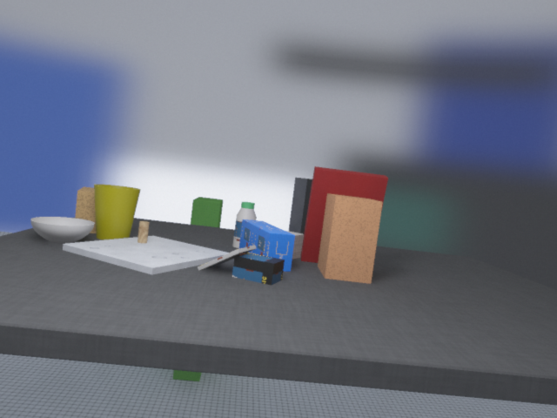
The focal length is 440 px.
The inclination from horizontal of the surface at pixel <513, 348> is 0°.
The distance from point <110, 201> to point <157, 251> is 0.16 metres.
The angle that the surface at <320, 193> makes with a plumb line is 12°.
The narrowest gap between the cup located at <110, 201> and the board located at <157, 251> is 0.02 metres.
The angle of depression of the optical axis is 4°.
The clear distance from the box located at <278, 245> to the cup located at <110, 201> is 0.22 metres.
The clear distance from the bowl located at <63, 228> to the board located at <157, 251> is 0.02 metres.
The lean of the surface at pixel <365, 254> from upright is 0°.
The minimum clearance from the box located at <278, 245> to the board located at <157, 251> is 0.04 metres.
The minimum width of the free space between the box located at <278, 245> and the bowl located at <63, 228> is 0.29 metres.
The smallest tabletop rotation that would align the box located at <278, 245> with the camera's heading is 21°.
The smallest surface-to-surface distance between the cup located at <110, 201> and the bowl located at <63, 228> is 0.02 metres.
